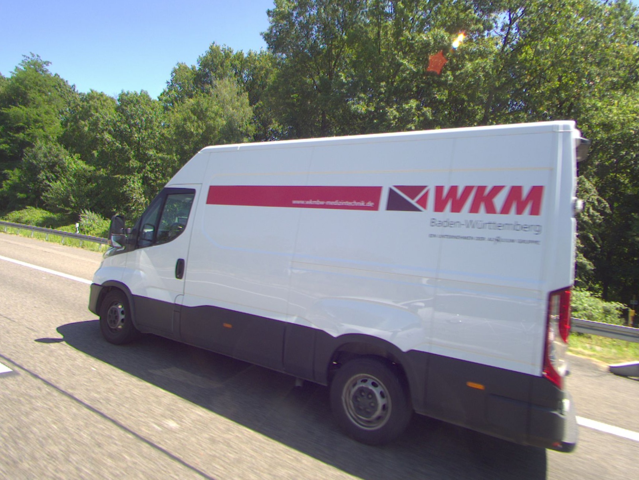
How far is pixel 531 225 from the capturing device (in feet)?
9.04

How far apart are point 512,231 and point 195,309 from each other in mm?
3194

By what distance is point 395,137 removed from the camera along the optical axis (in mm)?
3485

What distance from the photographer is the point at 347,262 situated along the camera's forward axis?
343 centimetres

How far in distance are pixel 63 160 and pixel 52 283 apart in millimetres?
56507

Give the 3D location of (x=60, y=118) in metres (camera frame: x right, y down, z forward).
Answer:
(-42.80, -19.34, 65.92)

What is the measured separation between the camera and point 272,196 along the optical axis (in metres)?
4.00

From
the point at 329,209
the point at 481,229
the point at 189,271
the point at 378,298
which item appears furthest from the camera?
the point at 189,271

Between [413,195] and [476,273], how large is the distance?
79 centimetres

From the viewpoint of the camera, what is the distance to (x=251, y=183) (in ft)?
13.7

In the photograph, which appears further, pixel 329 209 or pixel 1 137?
pixel 1 137

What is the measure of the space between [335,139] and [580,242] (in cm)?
218

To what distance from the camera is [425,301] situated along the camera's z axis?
9.96 ft

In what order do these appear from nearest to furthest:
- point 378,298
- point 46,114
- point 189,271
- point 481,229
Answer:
point 481,229, point 378,298, point 189,271, point 46,114

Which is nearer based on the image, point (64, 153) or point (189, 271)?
point (189, 271)

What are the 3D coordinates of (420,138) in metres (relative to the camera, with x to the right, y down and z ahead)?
(0.86, -0.83, 3.37)

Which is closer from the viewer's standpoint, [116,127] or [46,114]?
[116,127]

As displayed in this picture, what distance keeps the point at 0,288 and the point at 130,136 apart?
41.9m

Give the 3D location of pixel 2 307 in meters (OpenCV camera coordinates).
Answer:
(-4.88, 1.01, 6.07)

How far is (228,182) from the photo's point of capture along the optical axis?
4353 mm

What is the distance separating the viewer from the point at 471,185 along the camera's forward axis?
3.05 metres

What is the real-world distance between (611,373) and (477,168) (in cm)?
662

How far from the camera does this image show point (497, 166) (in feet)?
9.79
